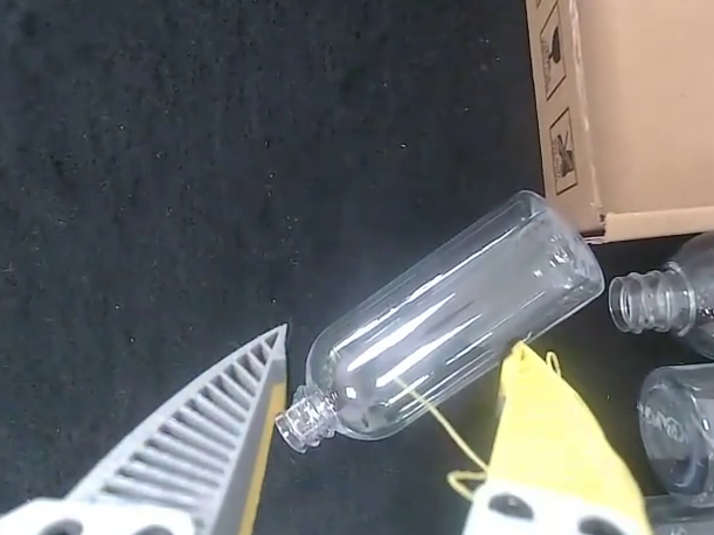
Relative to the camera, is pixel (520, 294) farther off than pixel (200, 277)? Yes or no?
no
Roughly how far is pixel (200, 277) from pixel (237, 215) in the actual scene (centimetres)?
2.9cm
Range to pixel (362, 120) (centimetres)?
20.5cm
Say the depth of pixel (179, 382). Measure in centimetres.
21.0cm
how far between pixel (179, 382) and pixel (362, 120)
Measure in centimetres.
12.6cm
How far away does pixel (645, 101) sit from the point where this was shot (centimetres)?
19.4cm
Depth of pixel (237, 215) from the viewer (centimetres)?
20.9cm
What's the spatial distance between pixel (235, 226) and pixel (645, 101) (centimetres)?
15.8cm
